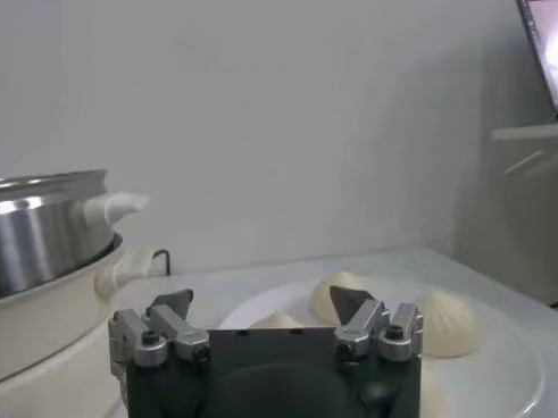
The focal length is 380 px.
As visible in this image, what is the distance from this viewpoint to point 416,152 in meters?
0.726

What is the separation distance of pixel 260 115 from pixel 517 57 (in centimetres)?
49.1

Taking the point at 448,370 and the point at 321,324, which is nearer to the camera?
the point at 448,370

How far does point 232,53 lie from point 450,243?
0.553 m

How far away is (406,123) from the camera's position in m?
0.715

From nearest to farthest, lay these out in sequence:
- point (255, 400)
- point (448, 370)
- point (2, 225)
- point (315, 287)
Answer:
point (255, 400)
point (2, 225)
point (448, 370)
point (315, 287)

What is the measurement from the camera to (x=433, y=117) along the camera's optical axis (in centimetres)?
72.1

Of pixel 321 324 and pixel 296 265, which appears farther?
pixel 296 265

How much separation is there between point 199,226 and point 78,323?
0.415 metres

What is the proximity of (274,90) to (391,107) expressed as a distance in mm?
219

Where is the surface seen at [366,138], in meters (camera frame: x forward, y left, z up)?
(0.709, -0.161, 0.131)

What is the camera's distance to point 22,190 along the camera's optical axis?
248 mm

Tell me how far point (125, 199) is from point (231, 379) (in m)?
0.248

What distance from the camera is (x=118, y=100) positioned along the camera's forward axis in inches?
25.70

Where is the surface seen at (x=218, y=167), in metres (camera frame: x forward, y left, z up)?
(0.683, 0.111, 0.076)

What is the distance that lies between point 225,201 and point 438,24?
500 mm

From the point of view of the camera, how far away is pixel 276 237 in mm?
715

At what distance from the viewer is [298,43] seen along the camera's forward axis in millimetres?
669

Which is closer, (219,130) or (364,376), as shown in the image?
(364,376)

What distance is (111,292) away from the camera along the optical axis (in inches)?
12.66

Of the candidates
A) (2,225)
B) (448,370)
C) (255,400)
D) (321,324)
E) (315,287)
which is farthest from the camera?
(315,287)

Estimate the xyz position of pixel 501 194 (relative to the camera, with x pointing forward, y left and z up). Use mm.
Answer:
(764, -436, 28)

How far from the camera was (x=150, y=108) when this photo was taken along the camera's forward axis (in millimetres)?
658
